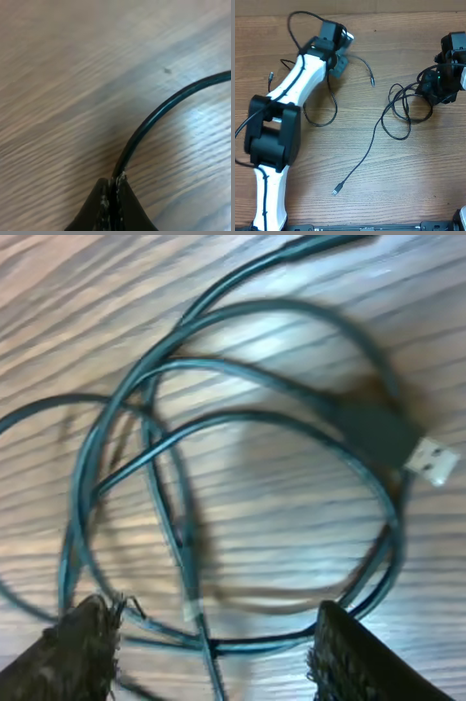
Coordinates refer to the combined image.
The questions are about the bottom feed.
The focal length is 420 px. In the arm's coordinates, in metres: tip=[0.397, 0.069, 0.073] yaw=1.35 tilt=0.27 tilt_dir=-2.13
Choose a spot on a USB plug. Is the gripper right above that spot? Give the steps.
USB plug: at (435, 462)
Spot straight below the gripper: (271, 488)
Error right in the picture ≈ 0.056 m
Error up in the picture ≈ 0.020 m
Picture right, in the arm's axes = (cos(yaw), sin(yaw)) = (cos(1.35), sin(1.35)) = (0.219, 0.976)
Picture up, in the arm's axes = (-sin(yaw), cos(yaw)) = (-0.976, 0.219)
Move = error right × picture right + error up × picture up = 0.056 × (0.219, 0.976) + 0.020 × (-0.976, 0.219) = (-0.007, 0.059) m
New position = tip + move = (0.397, 0.069) + (-0.007, 0.059) = (0.390, 0.128) m
Length of the move = √((-0.007)² + 0.059²) = 0.059 m
Lined up (within 0.02 m)? 0.059 ≥ 0.02, so no
